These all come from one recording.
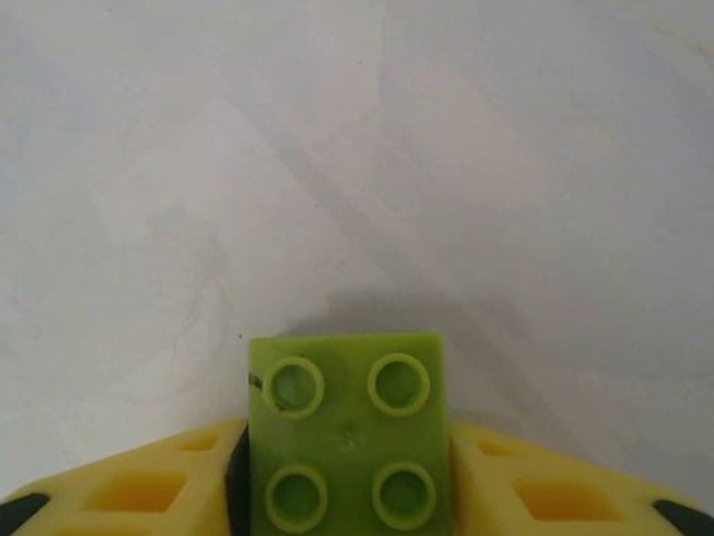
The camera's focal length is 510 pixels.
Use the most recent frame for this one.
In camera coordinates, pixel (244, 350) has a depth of 10.1 cm.
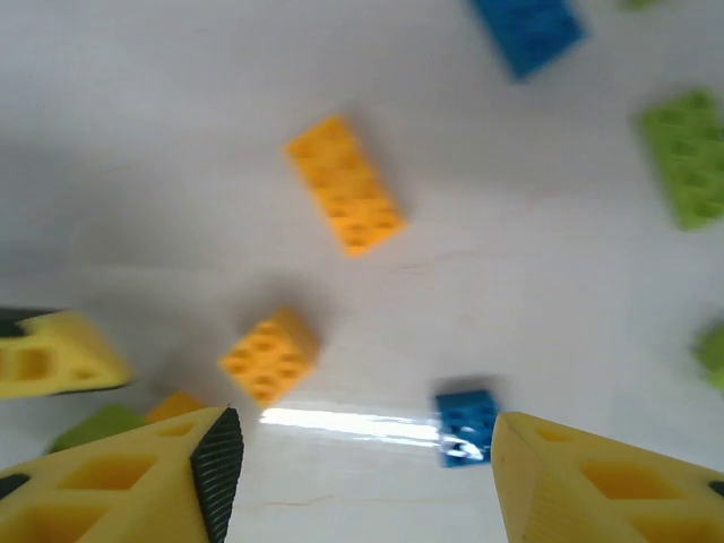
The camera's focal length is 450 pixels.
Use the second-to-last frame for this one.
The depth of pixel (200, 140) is 10.7 cm.
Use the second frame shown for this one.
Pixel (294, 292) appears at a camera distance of 23.7 cm.
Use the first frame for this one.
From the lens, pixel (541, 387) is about 10.0 cm away.
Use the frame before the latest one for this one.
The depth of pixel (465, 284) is 10.3 cm.
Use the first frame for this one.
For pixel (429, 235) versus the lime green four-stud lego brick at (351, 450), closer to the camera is the lime green four-stud lego brick at (351, 450).
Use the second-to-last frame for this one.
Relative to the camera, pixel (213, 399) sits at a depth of 9.9 cm.
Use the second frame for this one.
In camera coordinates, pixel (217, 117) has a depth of 23.0 cm.
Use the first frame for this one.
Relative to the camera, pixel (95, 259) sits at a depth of 10.3 cm.
